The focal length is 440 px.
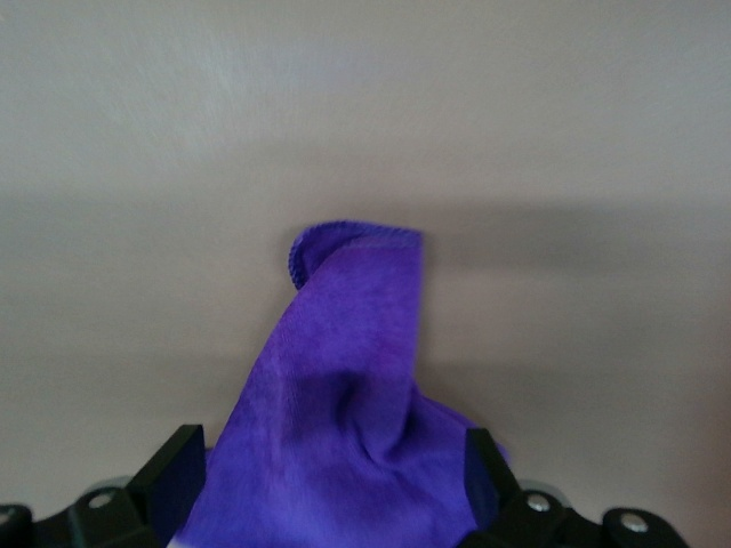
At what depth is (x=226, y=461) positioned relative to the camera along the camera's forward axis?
0.20 m

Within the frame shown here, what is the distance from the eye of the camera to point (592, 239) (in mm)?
197

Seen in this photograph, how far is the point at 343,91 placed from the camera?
0.18 metres

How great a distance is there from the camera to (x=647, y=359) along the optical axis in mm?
211

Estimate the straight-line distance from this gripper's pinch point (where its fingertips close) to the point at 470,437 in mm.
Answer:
50

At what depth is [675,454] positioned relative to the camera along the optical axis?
224 mm

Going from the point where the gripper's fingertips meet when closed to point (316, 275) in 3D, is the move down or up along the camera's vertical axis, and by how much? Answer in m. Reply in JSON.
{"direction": "up", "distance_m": 0.060}

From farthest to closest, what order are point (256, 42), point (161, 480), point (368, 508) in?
point (368, 508) → point (256, 42) → point (161, 480)

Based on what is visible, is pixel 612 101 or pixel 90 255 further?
pixel 90 255

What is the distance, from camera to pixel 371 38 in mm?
180

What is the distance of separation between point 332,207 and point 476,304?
8.0cm

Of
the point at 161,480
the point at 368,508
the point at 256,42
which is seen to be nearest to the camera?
the point at 161,480

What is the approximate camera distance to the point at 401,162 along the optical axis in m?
0.19

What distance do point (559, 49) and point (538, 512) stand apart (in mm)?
170

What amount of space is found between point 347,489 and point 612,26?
226 mm

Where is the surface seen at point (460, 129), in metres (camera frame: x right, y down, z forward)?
(0.039, -0.062, 0.187)

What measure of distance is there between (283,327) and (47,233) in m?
0.12

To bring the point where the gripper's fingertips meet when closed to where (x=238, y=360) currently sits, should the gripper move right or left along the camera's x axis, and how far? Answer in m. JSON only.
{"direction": "left", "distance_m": 0.054}

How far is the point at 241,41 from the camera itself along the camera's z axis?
7.16 inches

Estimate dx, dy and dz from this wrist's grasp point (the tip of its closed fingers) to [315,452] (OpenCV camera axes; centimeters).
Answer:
(-1.2, 1.9, 3.1)

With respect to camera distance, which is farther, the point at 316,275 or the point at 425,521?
the point at 425,521

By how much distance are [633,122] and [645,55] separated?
2.6 centimetres

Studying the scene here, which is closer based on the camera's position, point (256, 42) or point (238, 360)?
point (256, 42)

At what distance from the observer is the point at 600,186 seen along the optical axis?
19.1 cm

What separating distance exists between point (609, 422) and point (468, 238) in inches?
4.75

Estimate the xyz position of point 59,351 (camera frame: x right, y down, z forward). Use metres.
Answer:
(-0.156, 0.038, 0.221)

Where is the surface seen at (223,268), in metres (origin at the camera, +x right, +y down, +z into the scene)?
(-0.068, -0.003, 0.207)
